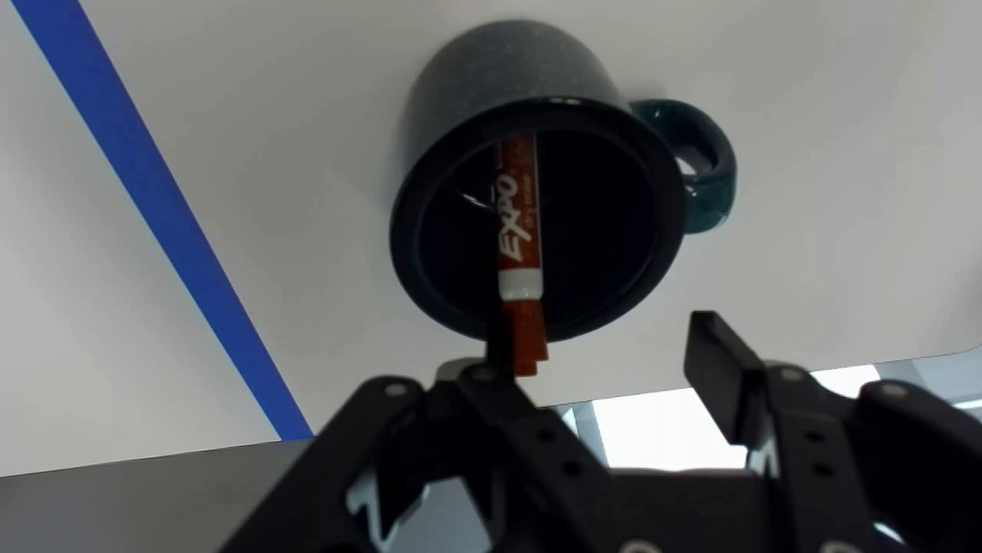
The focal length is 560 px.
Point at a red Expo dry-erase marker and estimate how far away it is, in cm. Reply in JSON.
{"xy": [522, 223], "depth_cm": 20.6}
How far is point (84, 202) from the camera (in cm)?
26.6
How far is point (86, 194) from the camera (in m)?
0.264
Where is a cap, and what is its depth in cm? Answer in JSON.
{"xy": [529, 326], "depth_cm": 20.2}
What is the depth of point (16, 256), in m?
0.283
